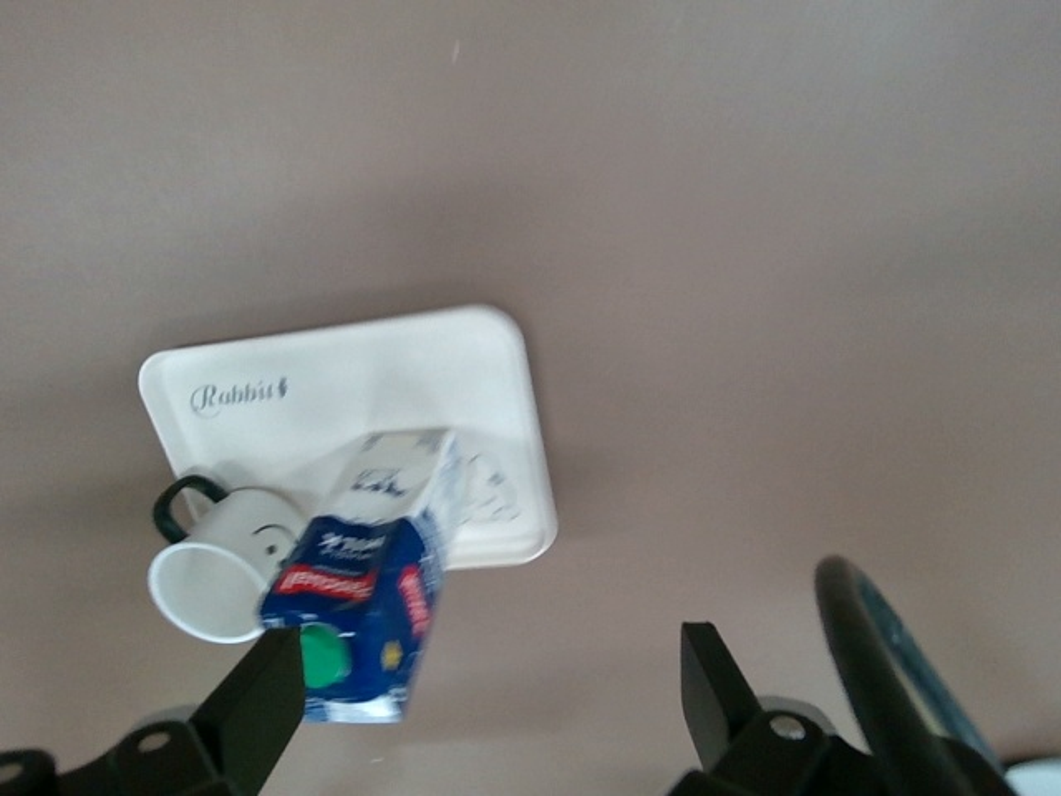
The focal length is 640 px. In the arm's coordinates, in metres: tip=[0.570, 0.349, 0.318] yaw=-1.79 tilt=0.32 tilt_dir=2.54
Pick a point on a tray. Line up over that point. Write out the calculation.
Tray: at (416, 382)
Spot straight below the gripper: (569, 302)
Gap right in the image ≈ -0.115 m
Gap up in the image ≈ -0.063 m
Image right, in the arm's axes = (cos(yaw), sin(yaw)) = (cos(-1.79), sin(-1.79)) = (-0.217, -0.976)
Image up, in the arm's axes = (-sin(yaw), cos(yaw)) = (0.976, -0.217)
Move = gap right · image right + gap up · image up = -0.115 · (-0.217, -0.976) + (-0.063) · (0.976, -0.217) = (-0.037, 0.126) m
Target = tip + move = (0.570, 0.349) + (-0.037, 0.126) = (0.533, 0.475) m
Length of the move = √((-0.037)² + 0.126²) = 0.131 m
Lined up to begin with (within 0.02 m)? 0.131 ≥ 0.02, so no
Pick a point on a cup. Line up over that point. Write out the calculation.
Cup: at (208, 586)
Spot straight below the gripper: (569, 302)
Gap right in the image ≈ -0.280 m
Gap up in the image ≈ -0.216 m
Image right, in the arm's axes = (cos(yaw), sin(yaw)) = (cos(-1.79), sin(-1.79)) = (-0.217, -0.976)
Image up, in the arm's axes = (-sin(yaw), cos(yaw)) = (0.976, -0.217)
Move = gap right · image right + gap up · image up = -0.280 · (-0.217, -0.976) + (-0.216) · (0.976, -0.217) = (-0.150, 0.320) m
Target = tip + move = (0.570, 0.349) + (-0.150, 0.320) = (0.420, 0.669) m
Length of the move = √((-0.150)² + 0.320²) = 0.353 m
Lined up to begin with (within 0.02 m)? 0.353 ≥ 0.02, so no
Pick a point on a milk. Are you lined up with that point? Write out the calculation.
Milk: at (367, 616)
Spot straight below the gripper: (569, 302)
Gap right in the image ≈ -0.088 m
Gap up in the image ≈ -0.107 m
Image right, in the arm's axes = (cos(yaw), sin(yaw)) = (cos(-1.79), sin(-1.79)) = (-0.217, -0.976)
Image up, in the arm's axes = (-sin(yaw), cos(yaw)) = (0.976, -0.217)
Move = gap right · image right + gap up · image up = -0.088 · (-0.217, -0.976) + (-0.107) · (0.976, -0.217) = (-0.085, 0.109) m
Target = tip + move = (0.570, 0.349) + (-0.085, 0.109) = (0.485, 0.458) m
Length of the move = √((-0.085)² + 0.109²) = 0.138 m
Lined up (within 0.02 m)? 0.138 ≥ 0.02, so no
